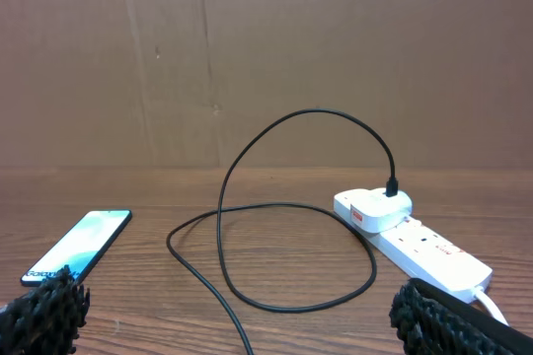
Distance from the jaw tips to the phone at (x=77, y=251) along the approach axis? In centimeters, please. about 26.4 centimetres
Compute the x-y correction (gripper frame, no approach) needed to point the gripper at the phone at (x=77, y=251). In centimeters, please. left: 22.3 centimetres, then down: 19.2 centimetres
